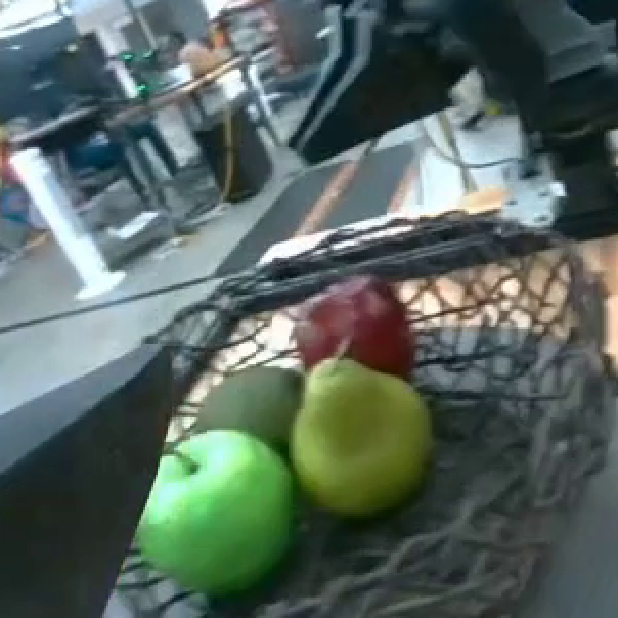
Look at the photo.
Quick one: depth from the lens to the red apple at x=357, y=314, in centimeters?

around 42.2cm

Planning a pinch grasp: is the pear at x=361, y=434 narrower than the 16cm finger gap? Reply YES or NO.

YES

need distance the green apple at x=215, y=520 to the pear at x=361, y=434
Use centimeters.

around 8.2cm

